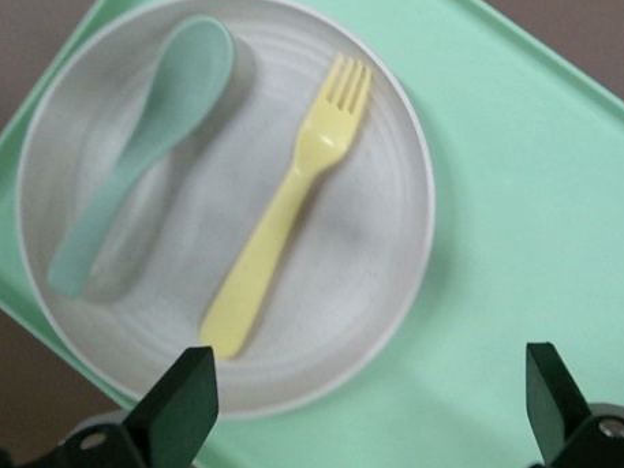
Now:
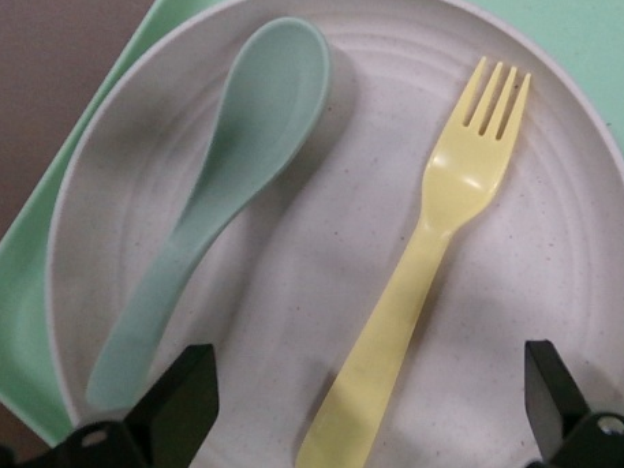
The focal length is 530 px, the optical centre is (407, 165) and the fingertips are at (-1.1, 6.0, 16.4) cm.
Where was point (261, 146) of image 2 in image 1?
[182, 108]
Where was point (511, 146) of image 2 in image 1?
[358, 117]
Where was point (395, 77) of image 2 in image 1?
[282, 63]
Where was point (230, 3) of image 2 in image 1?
[160, 4]
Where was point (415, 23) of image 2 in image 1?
[297, 27]
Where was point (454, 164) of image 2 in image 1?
[317, 128]
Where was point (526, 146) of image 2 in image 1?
[370, 118]
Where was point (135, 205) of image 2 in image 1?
[87, 144]
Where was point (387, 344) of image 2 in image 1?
[266, 251]
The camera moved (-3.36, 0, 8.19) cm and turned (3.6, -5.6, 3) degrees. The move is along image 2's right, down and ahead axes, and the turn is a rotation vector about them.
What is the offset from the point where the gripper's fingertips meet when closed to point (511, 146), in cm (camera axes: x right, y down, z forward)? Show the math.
Match in image 1: (358, 117)
Lens distortion: small
Without the rotation = (358, 117) rotated by (-3.6, 5.6, -3) degrees = (408, 152)
Disparity in x = 408 - 511 = -103 px
Pixels from centre = 408 - 407 = 1 px
Depth = (focal length * move right - pixels from centre * move ahead) / disparity = (530 * (-3.36) - 1 * 8.19) / (-103) = (-1780.8 - 8.19) / (-103) = -1788.99 / (-103) = 17.4 cm
Right of the camera = (x - centre x) * depth / focal length = (511 - 407) * 17.4 / 530 = 3.4 cm
Down from the camera = (y - centre y) * depth / focal length = (146 - 165) * 17.4 / 530 = -0.6 cm
Offset = (right, down, depth) - fingertips = (3.4, -0.6, 17.4) - (-1.1, 6.0, 16.4) = (4.5, -6.6, 1.0) cm
Between the fingers? no
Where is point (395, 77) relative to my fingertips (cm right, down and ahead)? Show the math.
Match in image 1: (282, 63)
Lens distortion: small
Without the rotation = (282, 63) rotated by (-3.6, 5.6, -3) degrees = (332, 104)
Disparity in x = 332 - 395 = -63 px
Pixels from centre = 332 - 407 = -75 px
Depth = (focal length * move right - pixels from centre * move ahead) / disparity = (530 * (-3.36) - (-75) * 8.19) / (-63) = (-1780.8 - (-614.25)) / (-63) = -1166.55 / (-63) = 18.5 cm
Right of the camera = (x - centre x) * depth / focal length = (395 - 407) * 18.5 / 530 = -0.4 cm
Down from the camera = (y - centre y) * depth / focal length = (77 - 165) * 18.5 / 530 = -3.1 cm
Offset = (right, down, depth) - fingertips = (-0.4, -3.1, 18.5) - (-1.1, 6.0, 16.4) = (0.7, -9.1, 2.1) cm
Between the fingers? no
